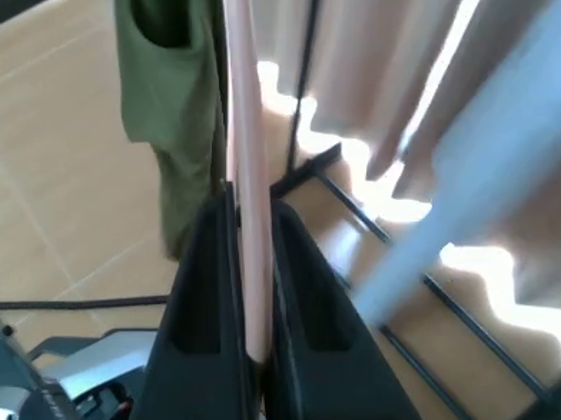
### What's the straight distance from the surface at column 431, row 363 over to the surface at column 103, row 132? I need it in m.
about 1.030m

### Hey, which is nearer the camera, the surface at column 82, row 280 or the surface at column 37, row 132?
the surface at column 82, row 280

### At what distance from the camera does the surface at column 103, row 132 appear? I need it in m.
about 1.303m

